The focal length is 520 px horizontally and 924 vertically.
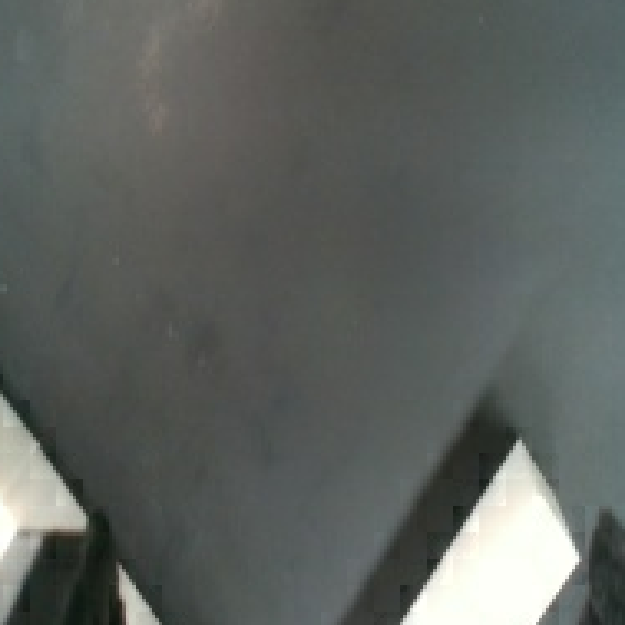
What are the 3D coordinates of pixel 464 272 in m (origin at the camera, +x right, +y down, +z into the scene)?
(0.063, -0.009, 0.214)

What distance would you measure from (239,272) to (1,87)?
10.8 centimetres

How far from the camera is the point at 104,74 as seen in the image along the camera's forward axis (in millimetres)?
216

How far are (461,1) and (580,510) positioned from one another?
0.132 m

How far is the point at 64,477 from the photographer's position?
0.805 feet

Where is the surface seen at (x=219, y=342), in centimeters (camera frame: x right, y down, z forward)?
(-4.0, 0.7, 22.9)

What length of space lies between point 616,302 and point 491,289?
5.0 cm

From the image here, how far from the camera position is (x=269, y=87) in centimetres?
21.1

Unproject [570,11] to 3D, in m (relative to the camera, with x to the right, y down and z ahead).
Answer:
(0.098, -0.064, 0.195)

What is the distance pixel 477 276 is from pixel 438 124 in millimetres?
39

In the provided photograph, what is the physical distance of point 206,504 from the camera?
24.2 centimetres

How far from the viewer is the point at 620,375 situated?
214mm

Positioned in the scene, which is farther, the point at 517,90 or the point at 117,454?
the point at 117,454

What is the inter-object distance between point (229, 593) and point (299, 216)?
0.348ft

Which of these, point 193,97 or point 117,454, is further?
point 117,454

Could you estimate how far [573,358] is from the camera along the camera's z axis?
0.215m

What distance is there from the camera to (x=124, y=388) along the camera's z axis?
0.237 meters

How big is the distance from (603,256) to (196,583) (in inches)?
7.67

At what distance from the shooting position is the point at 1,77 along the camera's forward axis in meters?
0.221

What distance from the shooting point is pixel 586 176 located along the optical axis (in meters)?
0.204

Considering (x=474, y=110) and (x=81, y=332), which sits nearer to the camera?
(x=474, y=110)
